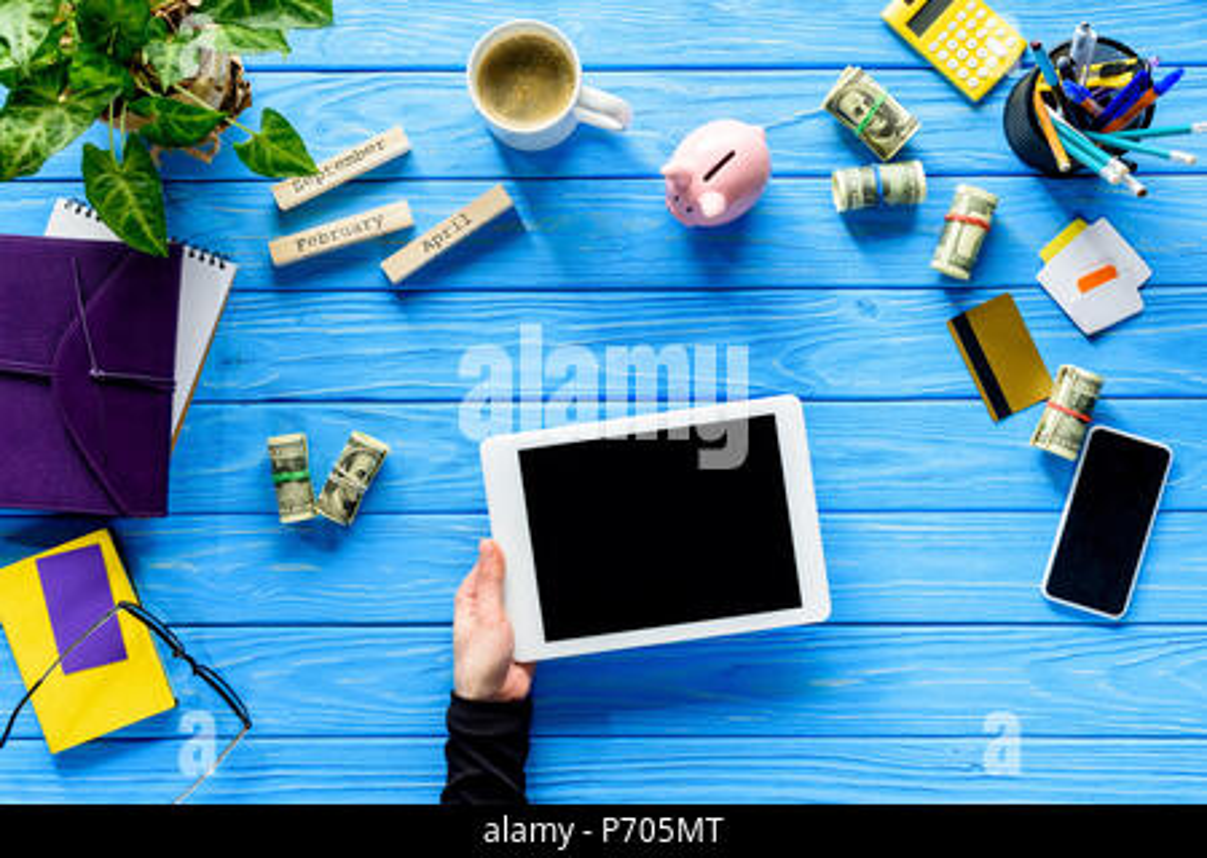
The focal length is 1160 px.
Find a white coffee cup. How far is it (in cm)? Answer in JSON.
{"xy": [567, 116], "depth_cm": 81.8}
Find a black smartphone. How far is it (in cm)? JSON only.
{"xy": [1106, 521], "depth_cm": 87.5}
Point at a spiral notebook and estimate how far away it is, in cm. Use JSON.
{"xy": [191, 296], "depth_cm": 86.4}
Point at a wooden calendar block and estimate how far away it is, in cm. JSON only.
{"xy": [341, 234], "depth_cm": 87.0}
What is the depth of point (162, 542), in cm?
88.3
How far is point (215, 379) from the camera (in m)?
0.880
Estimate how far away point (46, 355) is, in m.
0.818
